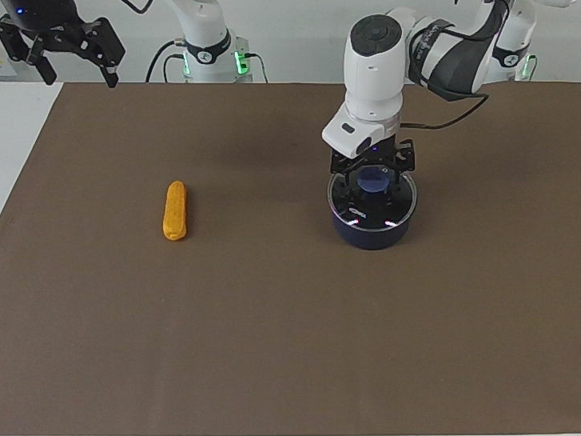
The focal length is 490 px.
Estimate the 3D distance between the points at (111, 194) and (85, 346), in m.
0.321
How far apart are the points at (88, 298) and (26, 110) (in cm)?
55.1
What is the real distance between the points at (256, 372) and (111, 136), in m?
0.651
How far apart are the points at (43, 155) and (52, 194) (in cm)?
11.8
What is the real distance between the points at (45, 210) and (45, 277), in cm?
15.8
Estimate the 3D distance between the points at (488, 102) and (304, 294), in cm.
66.0
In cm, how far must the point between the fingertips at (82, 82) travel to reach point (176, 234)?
35.9
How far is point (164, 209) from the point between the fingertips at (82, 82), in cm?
36.1
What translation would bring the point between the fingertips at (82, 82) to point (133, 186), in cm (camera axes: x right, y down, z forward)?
-7.4, 16.1, 34.1
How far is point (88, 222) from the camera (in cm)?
99.6
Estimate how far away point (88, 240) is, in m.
0.970
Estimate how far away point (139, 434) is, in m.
0.774
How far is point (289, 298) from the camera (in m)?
0.907
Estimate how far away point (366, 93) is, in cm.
68.4
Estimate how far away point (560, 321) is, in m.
0.888
